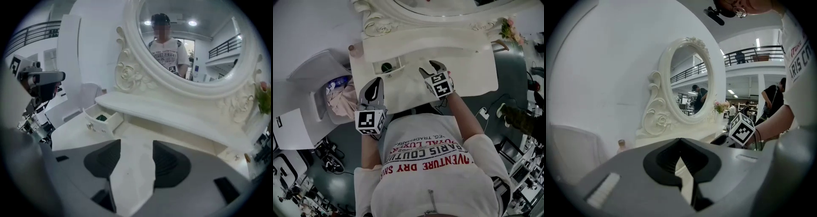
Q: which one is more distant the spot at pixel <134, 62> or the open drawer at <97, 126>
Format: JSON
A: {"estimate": "spot at pixel <134, 62>"}
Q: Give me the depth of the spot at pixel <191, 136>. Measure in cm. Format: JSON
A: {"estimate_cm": 19.3}
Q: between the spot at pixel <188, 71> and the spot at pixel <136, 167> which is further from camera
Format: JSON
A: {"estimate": "spot at pixel <188, 71>"}
